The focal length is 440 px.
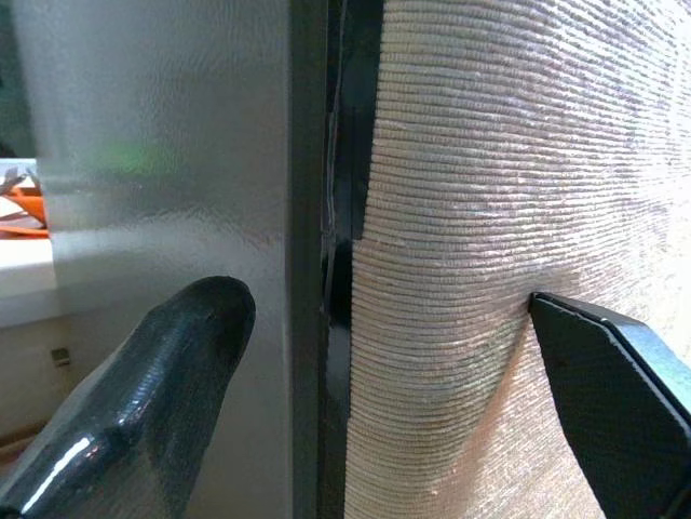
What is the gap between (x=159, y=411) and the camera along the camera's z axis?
61 mm

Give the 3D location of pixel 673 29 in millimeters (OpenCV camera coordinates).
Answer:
(82, -58, 111)

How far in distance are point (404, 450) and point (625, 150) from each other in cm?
9.1

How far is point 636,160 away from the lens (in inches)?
4.52

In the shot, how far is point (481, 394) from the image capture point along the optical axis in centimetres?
10.1

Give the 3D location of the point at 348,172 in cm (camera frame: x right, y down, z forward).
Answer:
(0.0, -1.6, 8.3)

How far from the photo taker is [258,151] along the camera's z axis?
10.3 cm

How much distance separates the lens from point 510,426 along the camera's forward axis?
0.114m

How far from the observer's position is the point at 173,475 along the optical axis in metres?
0.067

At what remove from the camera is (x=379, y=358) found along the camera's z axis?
9.3 centimetres

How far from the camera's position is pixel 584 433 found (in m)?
0.082

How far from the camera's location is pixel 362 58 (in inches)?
2.99

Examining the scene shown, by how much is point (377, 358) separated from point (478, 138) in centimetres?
4.8

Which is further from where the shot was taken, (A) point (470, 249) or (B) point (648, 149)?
(B) point (648, 149)

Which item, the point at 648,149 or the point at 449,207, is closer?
the point at 449,207

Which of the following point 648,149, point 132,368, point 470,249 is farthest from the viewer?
point 648,149

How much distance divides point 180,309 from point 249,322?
0.020 m

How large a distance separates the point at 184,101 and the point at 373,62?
0.076m

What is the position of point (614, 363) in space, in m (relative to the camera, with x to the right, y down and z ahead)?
(0.044, 0.017, 0.073)

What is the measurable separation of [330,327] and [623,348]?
5.5 cm

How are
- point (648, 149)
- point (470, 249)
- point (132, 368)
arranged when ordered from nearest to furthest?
point (132, 368) < point (470, 249) < point (648, 149)

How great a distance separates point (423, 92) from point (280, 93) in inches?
1.32
